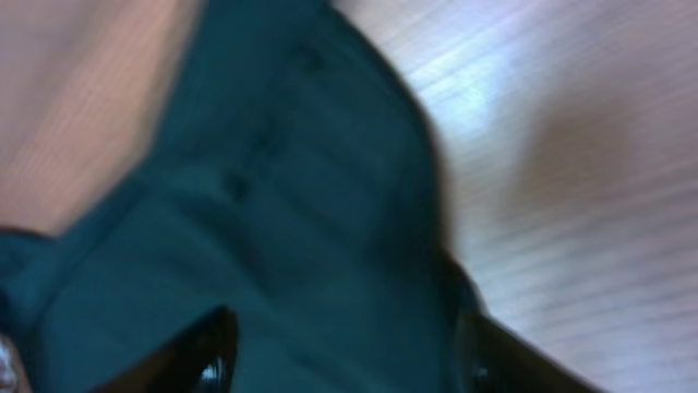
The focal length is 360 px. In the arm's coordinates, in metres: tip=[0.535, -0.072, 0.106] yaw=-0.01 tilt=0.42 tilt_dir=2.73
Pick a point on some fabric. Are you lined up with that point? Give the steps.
Fabric: at (267, 222)
Where the gripper would land: (424, 209)
Offset right in the image ≈ -0.106 m
Offset up in the image ≈ -0.024 m
Image right, in the arm's axes = (cos(yaw), sin(yaw)) = (cos(-0.01), sin(-0.01)) = (1.000, -0.010)
Image up, in the arm's axes = (-sin(yaw), cos(yaw)) = (0.010, 1.000)
Move = offset right * image right + offset up * image up = -0.106 * (1.000, -0.010) + (-0.024) * (0.010, 1.000) = (-0.106, -0.023) m
Target = tip + move = (0.535, -0.072) + (-0.106, -0.023) = (0.429, -0.095) m
Distance to move = sqrt((-0.106)^2 + (-0.023)^2) = 0.108 m
Lined up (within 0.02 m)? 0.108 >= 0.02, so no
